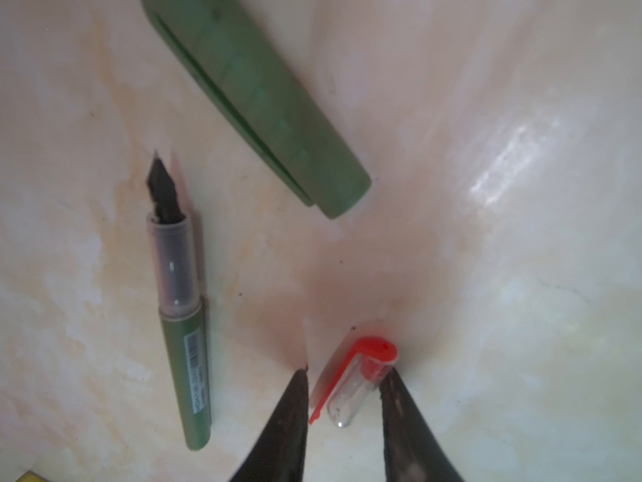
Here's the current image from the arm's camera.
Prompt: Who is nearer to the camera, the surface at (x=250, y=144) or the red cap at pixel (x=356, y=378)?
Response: the surface at (x=250, y=144)

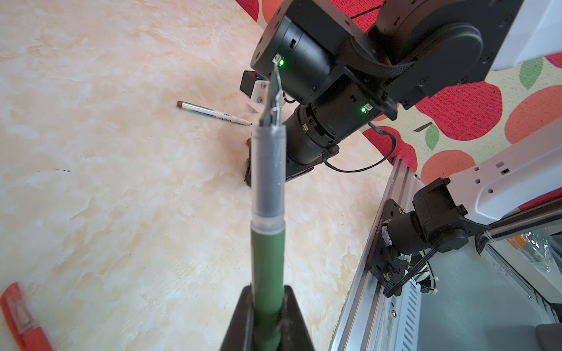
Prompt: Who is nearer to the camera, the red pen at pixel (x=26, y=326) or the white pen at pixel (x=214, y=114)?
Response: the red pen

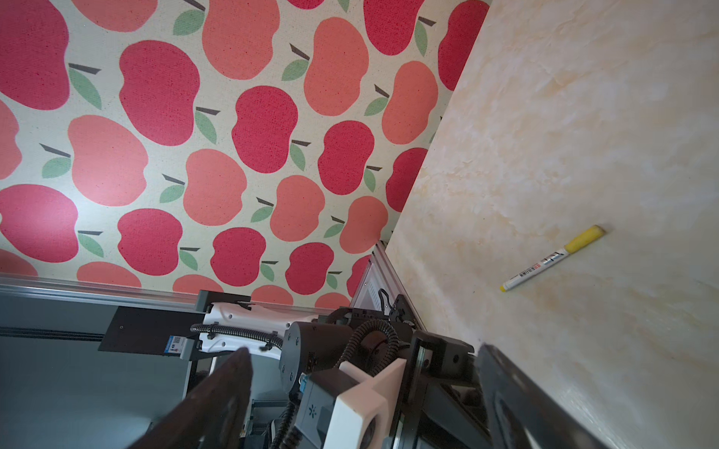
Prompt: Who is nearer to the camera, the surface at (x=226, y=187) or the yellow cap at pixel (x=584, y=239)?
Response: the yellow cap at pixel (x=584, y=239)

